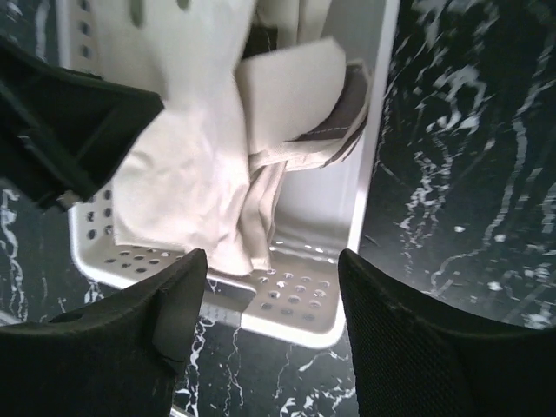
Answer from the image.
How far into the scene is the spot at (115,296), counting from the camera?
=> 0.091 m, roughly.
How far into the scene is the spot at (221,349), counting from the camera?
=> 0.341 m, roughly.
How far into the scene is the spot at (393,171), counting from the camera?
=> 0.251 m, roughly.
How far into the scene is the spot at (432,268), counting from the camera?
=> 0.256 m, roughly.
